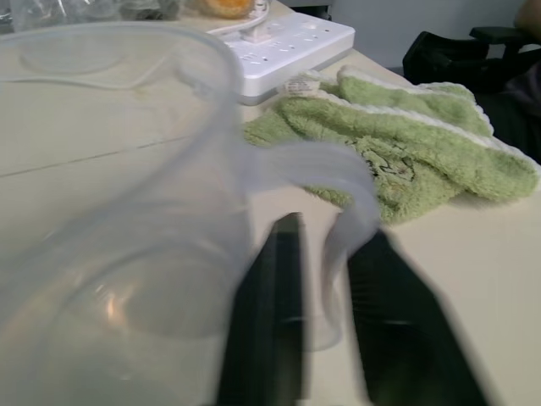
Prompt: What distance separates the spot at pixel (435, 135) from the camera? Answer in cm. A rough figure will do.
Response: 23cm

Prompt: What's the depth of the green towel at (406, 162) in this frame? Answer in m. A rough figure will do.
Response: 0.22m

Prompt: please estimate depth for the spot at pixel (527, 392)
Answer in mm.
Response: 138mm

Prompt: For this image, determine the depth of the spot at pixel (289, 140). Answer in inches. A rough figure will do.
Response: 10in

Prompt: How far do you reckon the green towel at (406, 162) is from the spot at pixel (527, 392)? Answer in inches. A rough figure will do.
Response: 5in

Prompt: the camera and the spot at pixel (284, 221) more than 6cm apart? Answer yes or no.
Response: Yes

